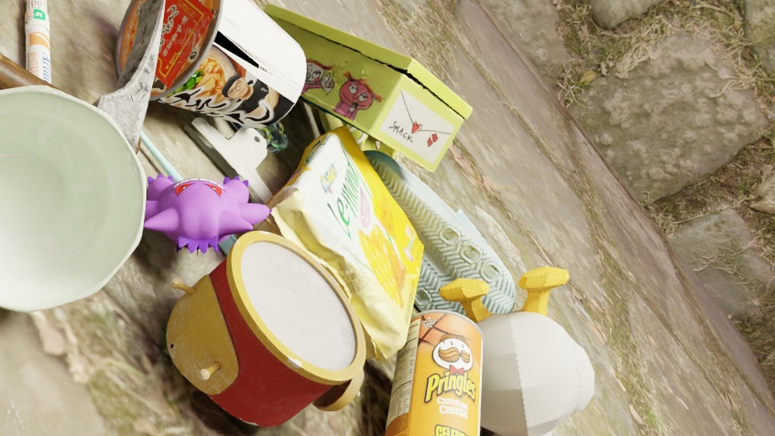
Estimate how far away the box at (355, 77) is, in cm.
85.7
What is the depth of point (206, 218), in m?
0.57
